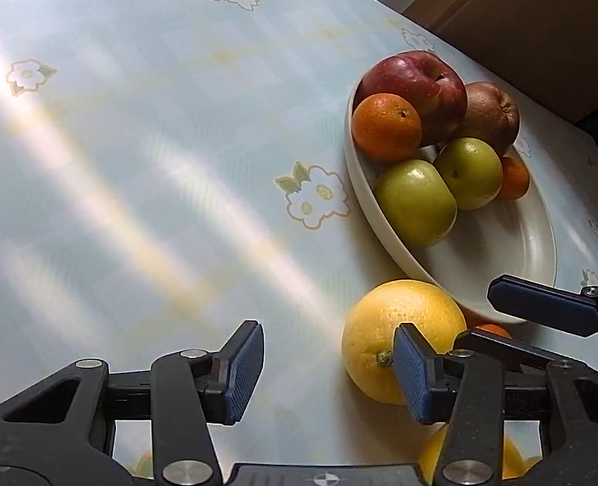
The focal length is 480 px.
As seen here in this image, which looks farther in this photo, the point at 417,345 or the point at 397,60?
the point at 397,60

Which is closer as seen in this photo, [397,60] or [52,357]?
[52,357]

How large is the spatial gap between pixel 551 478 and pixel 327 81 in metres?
0.292

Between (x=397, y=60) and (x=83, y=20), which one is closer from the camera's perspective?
(x=83, y=20)

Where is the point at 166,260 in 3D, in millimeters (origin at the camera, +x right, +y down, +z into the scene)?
(-56, 8, 196)

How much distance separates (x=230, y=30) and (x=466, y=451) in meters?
0.281

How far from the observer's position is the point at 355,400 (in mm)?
215

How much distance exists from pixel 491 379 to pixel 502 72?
55.2 centimetres

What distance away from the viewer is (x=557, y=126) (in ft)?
1.779

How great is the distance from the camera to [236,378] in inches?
4.26

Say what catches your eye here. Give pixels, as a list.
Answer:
- citrus [388, 330]

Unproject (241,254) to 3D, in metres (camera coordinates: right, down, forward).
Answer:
(-0.027, 0.005, 0.217)

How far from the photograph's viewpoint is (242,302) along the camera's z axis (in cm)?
20.7

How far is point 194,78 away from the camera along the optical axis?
24.7 centimetres

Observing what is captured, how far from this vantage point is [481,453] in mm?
63

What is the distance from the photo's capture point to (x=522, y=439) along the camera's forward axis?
261 millimetres

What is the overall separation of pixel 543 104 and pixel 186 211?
574 mm

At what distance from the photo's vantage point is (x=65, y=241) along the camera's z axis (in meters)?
0.175
